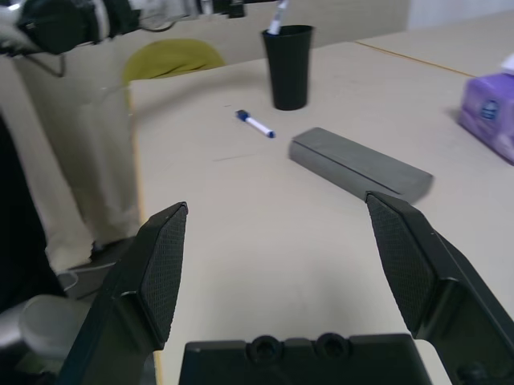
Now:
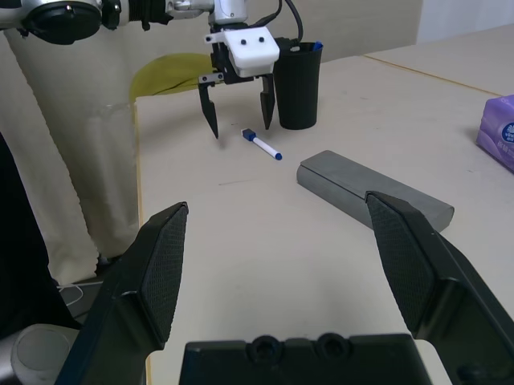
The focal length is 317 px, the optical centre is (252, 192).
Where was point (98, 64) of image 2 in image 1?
[90, 49]
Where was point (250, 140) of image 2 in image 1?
[244, 120]
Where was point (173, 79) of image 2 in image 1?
[165, 64]
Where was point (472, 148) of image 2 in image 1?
[454, 126]
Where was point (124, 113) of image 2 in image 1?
[117, 99]
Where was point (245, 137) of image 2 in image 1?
[238, 117]
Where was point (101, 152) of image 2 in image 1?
[94, 139]
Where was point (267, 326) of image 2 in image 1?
[261, 282]
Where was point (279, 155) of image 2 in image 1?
[271, 133]
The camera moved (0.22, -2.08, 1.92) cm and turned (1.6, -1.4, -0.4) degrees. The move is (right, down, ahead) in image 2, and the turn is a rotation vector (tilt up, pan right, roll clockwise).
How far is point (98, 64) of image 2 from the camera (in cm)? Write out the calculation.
In image 1: (90, 49)
Lens distortion: small
Without the rotation = (90, 49) rotated by (-1.6, 1.4, 0.4) degrees = (102, 60)
Disparity in x = 102 - 98 = 4 px, too small to triangulate
Depth: about 96.8 cm
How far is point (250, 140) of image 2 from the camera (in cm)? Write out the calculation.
In image 1: (244, 120)
Lens distortion: small
Without the rotation = (244, 120) rotated by (-1.6, 1.4, 0.4) degrees = (252, 129)
Disparity in y = 129 - 140 = -11 px
Pixels from centre = 129 - 192 = -63 px
Depth = (focal length * move down - pixels from centre * move ahead) / disparity = (317 * (-2.08) - (-63) * 1.92) / (-11) = (-659.36 - (-120.96)) / (-11) = -538.4 / (-11) = 48.9 cm
